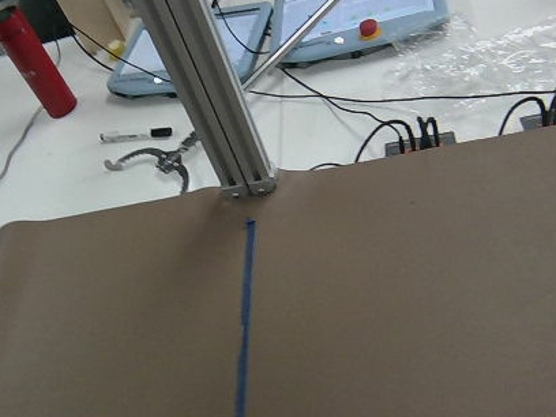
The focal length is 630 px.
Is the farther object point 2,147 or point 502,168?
point 2,147

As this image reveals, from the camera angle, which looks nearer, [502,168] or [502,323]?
[502,323]

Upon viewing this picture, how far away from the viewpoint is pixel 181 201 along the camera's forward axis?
2.668 ft

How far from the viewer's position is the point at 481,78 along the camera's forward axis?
0.933 meters

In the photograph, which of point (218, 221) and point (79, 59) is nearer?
point (218, 221)

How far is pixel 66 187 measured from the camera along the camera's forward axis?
1.068 meters

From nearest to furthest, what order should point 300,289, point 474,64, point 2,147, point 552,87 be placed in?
point 300,289
point 552,87
point 474,64
point 2,147

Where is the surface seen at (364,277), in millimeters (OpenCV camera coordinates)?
(89, 71, 662)

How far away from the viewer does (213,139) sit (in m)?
0.705

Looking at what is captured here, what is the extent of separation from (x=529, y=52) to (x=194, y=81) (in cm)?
54.6

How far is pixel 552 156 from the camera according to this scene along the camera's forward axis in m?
0.701

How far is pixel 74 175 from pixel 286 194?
487 millimetres

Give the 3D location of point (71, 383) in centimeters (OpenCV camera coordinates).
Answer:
(-22.6, 19.3, 67.2)

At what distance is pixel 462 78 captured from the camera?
0.946 meters

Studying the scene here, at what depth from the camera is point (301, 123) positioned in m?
1.004

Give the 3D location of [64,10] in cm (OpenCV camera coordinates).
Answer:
(-43.9, -41.0, 127.2)

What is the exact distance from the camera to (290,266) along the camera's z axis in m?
0.697

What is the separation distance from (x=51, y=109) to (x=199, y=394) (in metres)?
0.789

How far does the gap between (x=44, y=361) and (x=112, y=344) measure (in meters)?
0.087

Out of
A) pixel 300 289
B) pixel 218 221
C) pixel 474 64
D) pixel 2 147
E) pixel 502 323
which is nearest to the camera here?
pixel 502 323

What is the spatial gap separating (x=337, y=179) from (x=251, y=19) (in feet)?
1.807

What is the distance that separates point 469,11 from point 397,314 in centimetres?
64.2

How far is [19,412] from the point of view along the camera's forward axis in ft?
2.182
